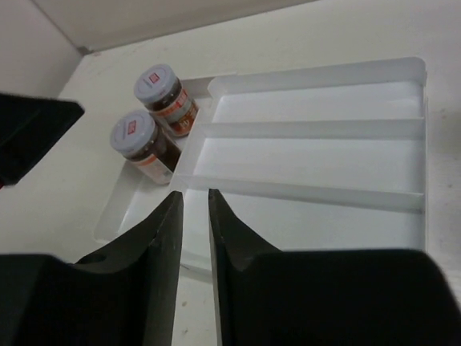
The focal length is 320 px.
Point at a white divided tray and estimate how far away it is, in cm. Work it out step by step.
Pixel: (312, 152)
Endpoints: (117, 183), (425, 152)
Span in the image = √((425 - 117)² + (183 - 152)²) = 310 px
Actual span ≈ 36.7 cm
Depth = focal length × actual span / span in the image = 320 × 36.7 / 310 = 37.9 cm
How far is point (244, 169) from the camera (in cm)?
39.6
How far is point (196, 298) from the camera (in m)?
0.34
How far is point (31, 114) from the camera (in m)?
0.23
